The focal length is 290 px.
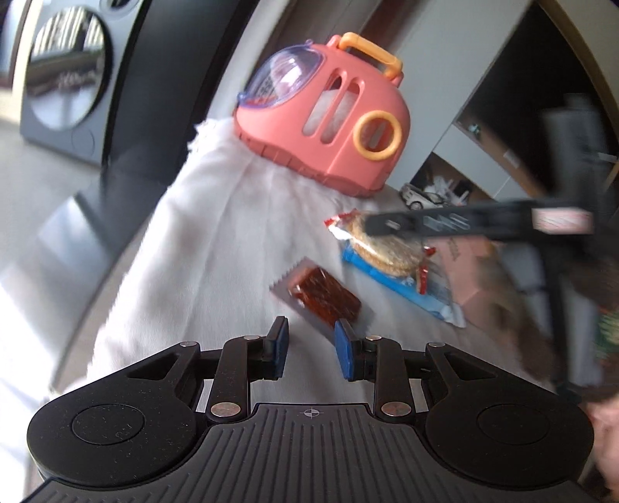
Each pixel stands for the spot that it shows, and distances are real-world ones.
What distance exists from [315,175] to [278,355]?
0.264 metres

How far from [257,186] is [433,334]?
22.1 cm

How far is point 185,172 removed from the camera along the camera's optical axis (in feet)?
0.807

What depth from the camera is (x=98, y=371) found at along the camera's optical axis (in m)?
0.103

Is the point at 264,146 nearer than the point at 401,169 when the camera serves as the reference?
Yes

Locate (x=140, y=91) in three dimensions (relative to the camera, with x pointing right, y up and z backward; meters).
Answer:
(-0.606, 0.586, -0.778)

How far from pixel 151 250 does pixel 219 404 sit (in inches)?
5.47

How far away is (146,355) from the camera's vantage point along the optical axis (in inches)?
4.64

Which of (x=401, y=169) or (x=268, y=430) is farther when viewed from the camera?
(x=401, y=169)

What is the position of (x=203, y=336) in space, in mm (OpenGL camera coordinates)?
(-57, -43, -143)

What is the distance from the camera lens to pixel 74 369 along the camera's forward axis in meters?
0.444

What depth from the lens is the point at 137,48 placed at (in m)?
0.674

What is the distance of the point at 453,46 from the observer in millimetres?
1024

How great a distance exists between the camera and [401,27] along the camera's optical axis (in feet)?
3.474

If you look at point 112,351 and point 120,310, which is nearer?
point 112,351

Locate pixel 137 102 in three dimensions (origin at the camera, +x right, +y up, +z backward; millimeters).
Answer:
(-627, 554, -804)

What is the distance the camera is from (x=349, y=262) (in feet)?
0.858

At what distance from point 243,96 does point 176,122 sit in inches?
29.15

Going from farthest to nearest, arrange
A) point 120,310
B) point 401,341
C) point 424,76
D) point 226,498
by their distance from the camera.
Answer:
point 424,76, point 401,341, point 120,310, point 226,498

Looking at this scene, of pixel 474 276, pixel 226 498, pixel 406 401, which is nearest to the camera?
pixel 226 498

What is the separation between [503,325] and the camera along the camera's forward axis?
293mm

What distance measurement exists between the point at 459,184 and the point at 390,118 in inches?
73.26

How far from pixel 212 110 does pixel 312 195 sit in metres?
0.806
